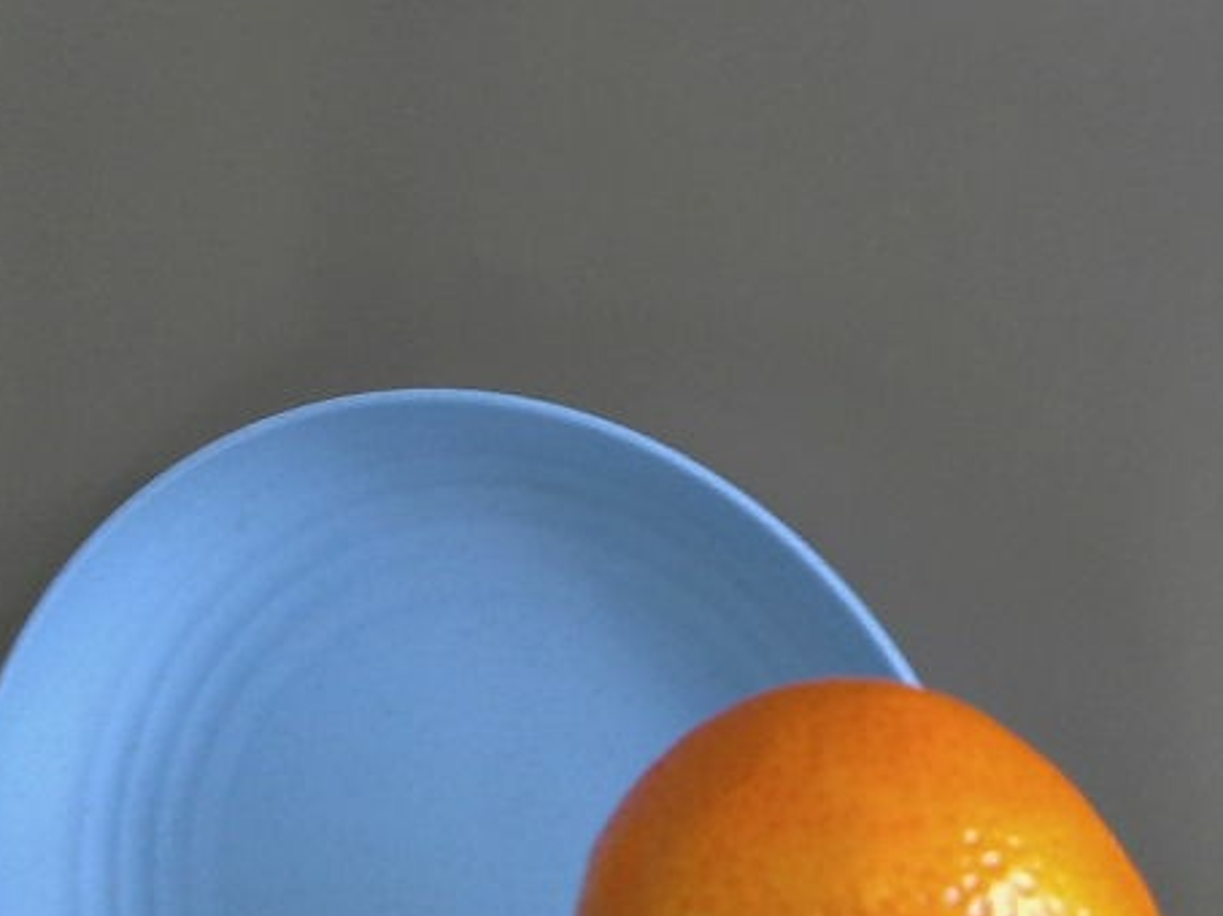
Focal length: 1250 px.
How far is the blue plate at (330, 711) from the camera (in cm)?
27.3
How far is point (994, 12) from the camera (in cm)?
26.4
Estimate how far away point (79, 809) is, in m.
0.282
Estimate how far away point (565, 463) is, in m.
0.255
